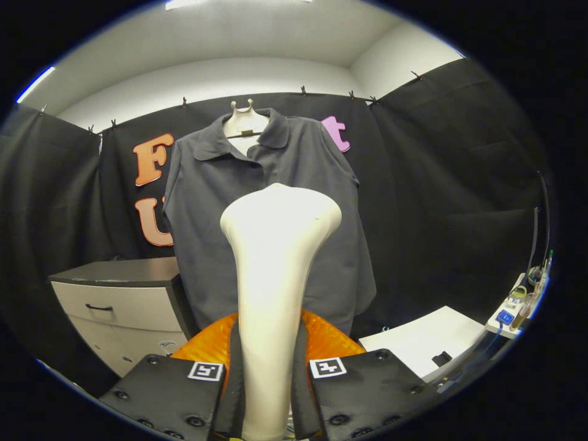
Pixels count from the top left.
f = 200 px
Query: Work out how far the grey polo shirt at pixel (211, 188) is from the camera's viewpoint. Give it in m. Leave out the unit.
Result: 0.411
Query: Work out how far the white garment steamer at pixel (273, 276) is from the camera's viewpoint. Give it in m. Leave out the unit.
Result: 0.109
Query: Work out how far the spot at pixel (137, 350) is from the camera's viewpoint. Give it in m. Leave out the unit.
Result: 0.320
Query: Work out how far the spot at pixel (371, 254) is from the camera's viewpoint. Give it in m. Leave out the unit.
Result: 1.122
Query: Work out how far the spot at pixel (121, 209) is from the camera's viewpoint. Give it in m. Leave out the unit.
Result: 0.943
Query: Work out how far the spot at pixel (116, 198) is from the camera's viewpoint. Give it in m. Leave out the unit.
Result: 0.921
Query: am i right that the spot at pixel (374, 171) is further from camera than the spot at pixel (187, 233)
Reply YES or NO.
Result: YES
